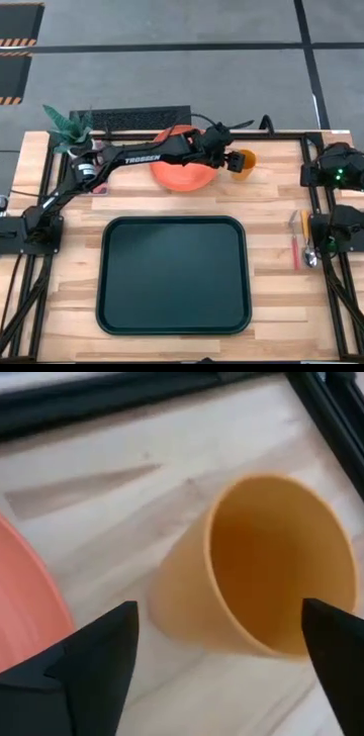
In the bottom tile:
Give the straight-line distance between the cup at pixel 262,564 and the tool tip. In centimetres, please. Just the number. 8
